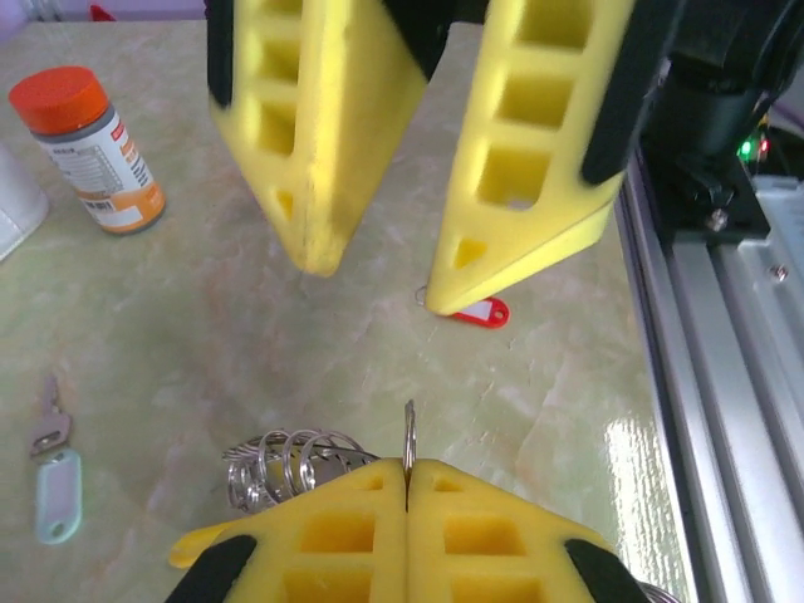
Lining my fingers up with the bottle at 63,103 takes a sideways move of 21.4 cm to the left.
Going by the hand-eye camera, the hand must shift toward the bottle at 63,103 up.
The depth of the bottle at 63,103 is 30.0 cm.
